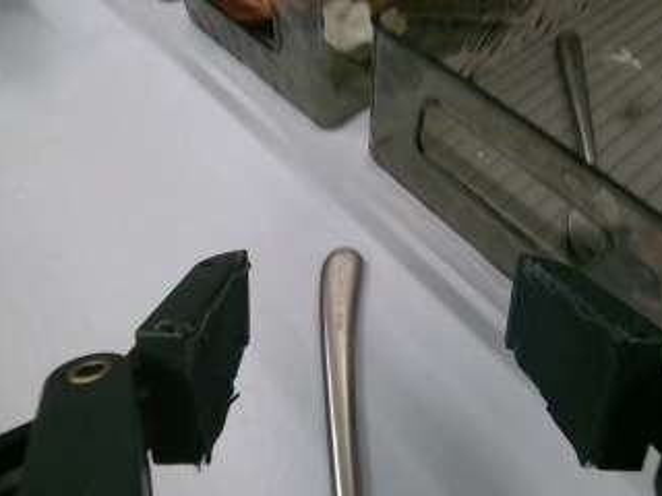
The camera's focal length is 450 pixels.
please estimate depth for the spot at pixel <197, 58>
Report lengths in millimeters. 283 millimeters
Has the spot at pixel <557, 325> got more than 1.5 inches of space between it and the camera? yes
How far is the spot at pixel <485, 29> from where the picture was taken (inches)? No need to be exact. 9 inches
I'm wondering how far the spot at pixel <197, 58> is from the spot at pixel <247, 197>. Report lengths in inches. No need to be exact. 5 inches
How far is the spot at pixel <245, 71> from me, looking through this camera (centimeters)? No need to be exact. 27 centimeters
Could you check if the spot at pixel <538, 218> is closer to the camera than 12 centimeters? no
